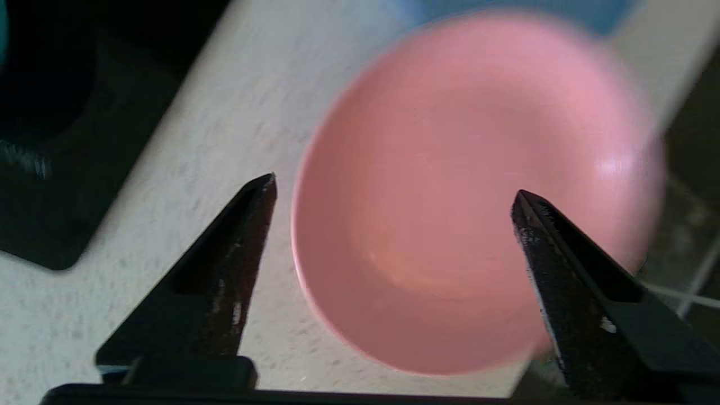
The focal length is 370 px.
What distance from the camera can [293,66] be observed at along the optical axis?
20.1 cm

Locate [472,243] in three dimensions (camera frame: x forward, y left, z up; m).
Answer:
(0.248, -0.076, -0.024)

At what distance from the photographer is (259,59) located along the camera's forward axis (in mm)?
196

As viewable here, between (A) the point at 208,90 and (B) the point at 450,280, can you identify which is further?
(B) the point at 450,280

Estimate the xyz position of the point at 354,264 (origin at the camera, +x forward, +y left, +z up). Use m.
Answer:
(0.219, 0.004, -0.033)

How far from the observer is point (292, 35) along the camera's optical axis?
19.9 centimetres

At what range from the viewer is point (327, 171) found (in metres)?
0.20

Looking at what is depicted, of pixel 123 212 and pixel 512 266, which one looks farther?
pixel 512 266

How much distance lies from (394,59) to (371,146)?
0.05 meters

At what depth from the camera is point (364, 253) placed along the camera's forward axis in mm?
224

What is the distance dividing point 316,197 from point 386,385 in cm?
14.1

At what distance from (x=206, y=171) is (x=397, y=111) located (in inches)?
4.47

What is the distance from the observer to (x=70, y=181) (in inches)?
7.04

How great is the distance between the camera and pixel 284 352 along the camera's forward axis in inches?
8.84

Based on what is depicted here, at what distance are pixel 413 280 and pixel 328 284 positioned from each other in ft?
0.20

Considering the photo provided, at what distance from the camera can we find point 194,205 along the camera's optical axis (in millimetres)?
200

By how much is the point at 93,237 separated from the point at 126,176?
3.6 centimetres

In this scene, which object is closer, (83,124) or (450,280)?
(83,124)

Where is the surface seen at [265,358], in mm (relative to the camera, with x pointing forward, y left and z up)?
(222, 58, -91)

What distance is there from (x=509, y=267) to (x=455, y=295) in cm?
4.3

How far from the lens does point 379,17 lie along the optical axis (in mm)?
210
